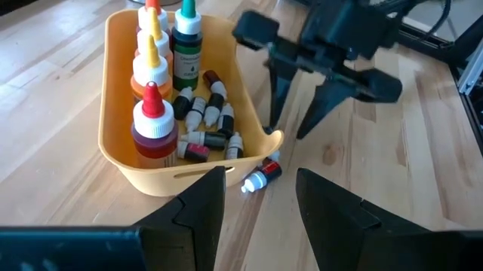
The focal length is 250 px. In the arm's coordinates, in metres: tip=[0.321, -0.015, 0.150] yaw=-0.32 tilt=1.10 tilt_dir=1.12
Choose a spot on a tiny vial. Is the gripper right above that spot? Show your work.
Tiny vial: pixel (193, 153)
Going straight down, the gripper lands at: (212, 264)
Error right in the image ≈ -0.033 m
Error up in the image ≈ 0.096 m
Image right, in the arm's axes = (cos(yaw), sin(yaw)) = (cos(-0.32), sin(-0.32)) = (0.949, -0.315)
Image up, in the arm's axes = (-sin(yaw), cos(yaw)) = (0.315, 0.949)
Move = error right × image right + error up × image up = -0.033 × (0.949, -0.315) + 0.096 × (0.315, 0.949) = (-0.001, 0.101) m
New position = tip + move = (0.321, -0.015) + (-0.001, 0.101) = (0.320, 0.086) m
Length of the move = √((-0.001)² + 0.101²) = 0.101 m
Lined up (within 0.02 m)? 0.101 ≥ 0.02, so no
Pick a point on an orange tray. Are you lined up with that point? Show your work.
Orange tray: pixel (161, 181)
Going straight down, the gripper lands at: (212, 264)
Error right in the image ≈ -0.054 m
Error up in the image ≈ 0.041 m
Image right, in the arm's axes = (cos(yaw), sin(yaw)) = (cos(-0.32), sin(-0.32)) = (0.949, -0.315)
Image up, in the arm's axes = (-sin(yaw), cos(yaw)) = (0.315, 0.949)
Move = error right × image right + error up × image up = -0.054 × (0.949, -0.315) + 0.041 × (0.315, 0.949) = (-0.038, 0.056) m
New position = tip + move = (0.321, -0.015) + (-0.038, 0.056) = (0.283, 0.041) m
Length of the move = √((-0.038)² + 0.056²) = 0.068 m
Lined up (within 0.02 m)? 0.068 ≥ 0.02, so no
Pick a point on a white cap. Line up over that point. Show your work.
White cap: pixel (186, 25)
Going straight down, the gripper lands at: (212, 264)
Error right in the image ≈ -0.063 m
Error up in the image ≈ 0.186 m
Image right, in the arm's axes = (cos(yaw), sin(yaw)) = (cos(-0.32), sin(-0.32)) = (0.949, -0.315)
Image up, in the arm's axes = (-sin(yaw), cos(yaw)) = (0.315, 0.949)
Move = error right × image right + error up × image up = -0.063 × (0.949, -0.315) + 0.186 × (0.315, 0.949) = (-0.001, 0.196) m
New position = tip + move = (0.321, -0.015) + (-0.001, 0.196) = (0.320, 0.181) m
Length of the move = √((-0.001)² + 0.196²) = 0.196 m
Already lined up (within 0.02 m)? 0.196 ≥ 0.02, so no
